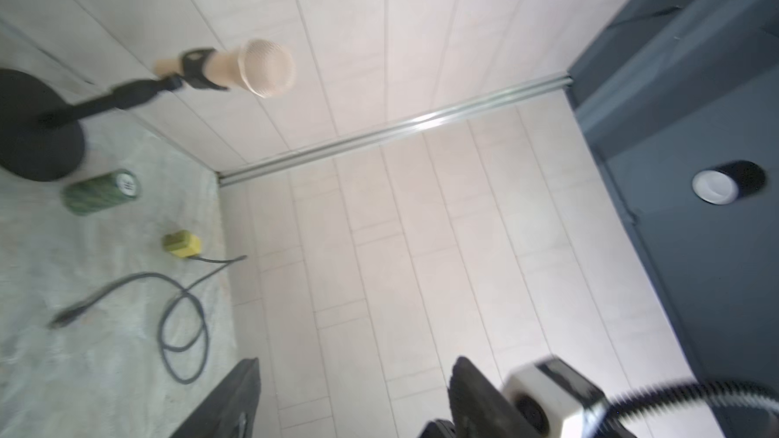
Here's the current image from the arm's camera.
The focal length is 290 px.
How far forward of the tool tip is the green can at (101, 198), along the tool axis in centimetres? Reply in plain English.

The remaining forward travel before the fingers are even with the green can at (101, 198) is 24.7 centimetres.

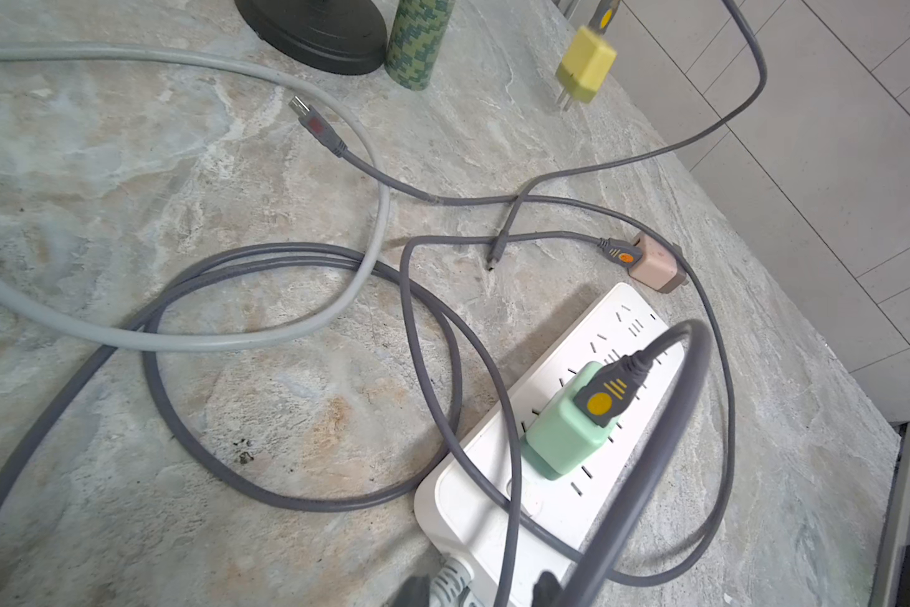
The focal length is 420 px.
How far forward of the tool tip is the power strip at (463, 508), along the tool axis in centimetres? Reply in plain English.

The remaining forward travel before the fingers are even with the power strip at (463, 508) is 7.1 centimetres.

